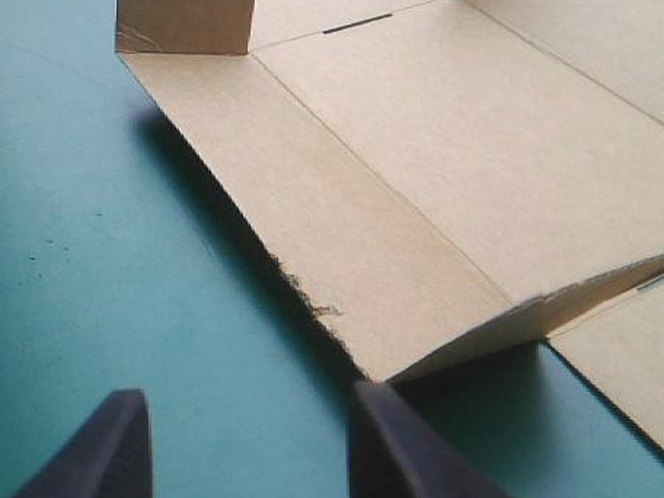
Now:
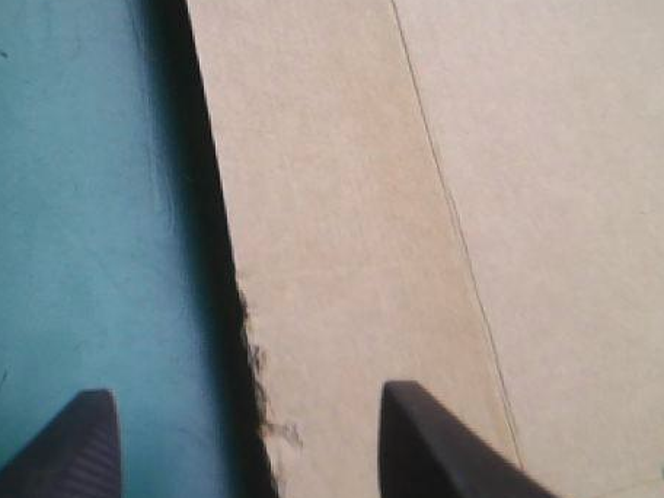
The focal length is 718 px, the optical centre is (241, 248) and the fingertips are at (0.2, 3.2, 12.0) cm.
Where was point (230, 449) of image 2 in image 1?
[304, 346]
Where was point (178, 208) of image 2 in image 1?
[224, 249]
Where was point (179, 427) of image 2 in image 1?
[271, 353]
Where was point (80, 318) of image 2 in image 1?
[187, 317]
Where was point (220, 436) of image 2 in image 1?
[300, 349]
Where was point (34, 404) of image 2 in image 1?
[176, 365]
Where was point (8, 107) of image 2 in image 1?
[110, 235]
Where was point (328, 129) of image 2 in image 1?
[296, 174]
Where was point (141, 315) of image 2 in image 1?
[224, 306]
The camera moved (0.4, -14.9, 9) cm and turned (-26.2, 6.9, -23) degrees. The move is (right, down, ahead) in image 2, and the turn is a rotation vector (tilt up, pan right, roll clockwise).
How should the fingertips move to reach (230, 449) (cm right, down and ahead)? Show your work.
Match in image 1: (304, 346)
Lens distortion: small
With the camera's turn undone = (304, 346) rotated by (26.2, -6.9, 23) degrees = (242, 18)
Parallax in y = 18 - 449 = -431 px
Pixels from centre = 18 - 248 = -230 px
Depth = (focal length * move down - pixels from centre * move ahead) / parallax = (718 * (-14.9) - (-230) * 9) / (-431) = (-10698.2 - (-2070)) / (-431) = -8628.2 / (-431) = 20.0 cm
Right of the camera = (x - centre x) * depth / focal length = (230 - 241) * 20.0 / 718 = -0.3 cm
Down from the camera = (y - centre y) * depth / focal length = (449 - 248) * 20.0 / 718 = 5.6 cm
From the fingertips = (right, down, depth) - fingertips = (-0.3, 5.6, 20.0) - (0.2, 3.2, 12.0) = (-0.5, 2.4, 8.0) cm
Between the fingers? no
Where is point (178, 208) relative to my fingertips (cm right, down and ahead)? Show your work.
Match in image 1: (224, 249)
Lens distortion: small
With the camera's turn undone = (224, 249) rotated by (26.2, -6.9, 23) degrees = (204, -123)
Parallax in y = -123 - 208 = -331 px
Pixels from centre = -123 - 248 = -371 px
Depth = (focal length * move down - pixels from centre * move ahead) / parallax = (718 * (-14.9) - (-371) * 9) / (-331) = (-10698.2 - (-3339)) / (-331) = -7359.2 / (-331) = 22.2 cm
Right of the camera = (x - centre x) * depth / focal length = (178 - 241) * 22.2 / 718 = -1.9 cm
Down from the camera = (y - centre y) * depth / focal length = (208 - 248) * 22.2 / 718 = -1.2 cm
From the fingertips = (right, down, depth) - fingertips = (-1.9, -1.2, 22.2) - (0.2, 3.2, 12.0) = (-2.1, -4.4, 10.2) cm
Between the fingers? no
